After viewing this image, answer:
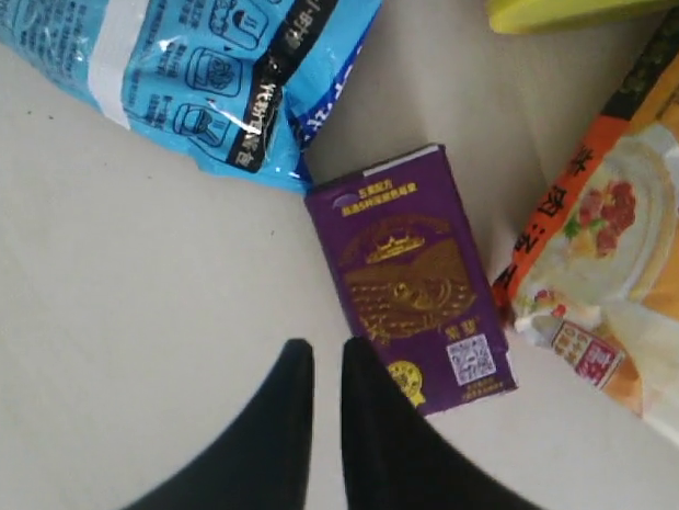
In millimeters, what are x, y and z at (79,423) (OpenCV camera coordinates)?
(-106, 68, 223)

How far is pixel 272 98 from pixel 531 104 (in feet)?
0.32

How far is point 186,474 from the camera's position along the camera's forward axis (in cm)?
6.9

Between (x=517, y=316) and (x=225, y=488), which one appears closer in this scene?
(x=225, y=488)

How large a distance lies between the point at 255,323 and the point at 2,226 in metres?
0.10

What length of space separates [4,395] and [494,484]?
0.22 metres

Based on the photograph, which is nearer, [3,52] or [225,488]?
[225,488]

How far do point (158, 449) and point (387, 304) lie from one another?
118mm

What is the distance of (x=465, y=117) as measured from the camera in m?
0.20

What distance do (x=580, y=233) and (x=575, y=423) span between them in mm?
86

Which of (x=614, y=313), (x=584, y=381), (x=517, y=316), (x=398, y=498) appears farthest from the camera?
(x=584, y=381)

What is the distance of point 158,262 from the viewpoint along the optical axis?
0.695 ft

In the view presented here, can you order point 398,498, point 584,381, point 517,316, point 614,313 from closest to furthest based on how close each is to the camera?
1. point 398,498
2. point 614,313
3. point 517,316
4. point 584,381

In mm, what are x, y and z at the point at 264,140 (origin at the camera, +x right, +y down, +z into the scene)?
(-26, -39, 184)

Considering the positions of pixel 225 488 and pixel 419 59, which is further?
pixel 419 59

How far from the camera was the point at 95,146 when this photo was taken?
20.4 cm

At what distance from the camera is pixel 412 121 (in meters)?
0.20

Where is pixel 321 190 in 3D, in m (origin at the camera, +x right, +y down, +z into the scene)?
(-0.006, -0.022, 0.184)

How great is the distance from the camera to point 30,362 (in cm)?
21.9

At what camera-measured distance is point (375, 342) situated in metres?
0.19

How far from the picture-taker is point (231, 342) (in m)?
0.22

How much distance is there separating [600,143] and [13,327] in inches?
9.09

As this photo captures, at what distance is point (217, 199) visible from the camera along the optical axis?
0.681 ft
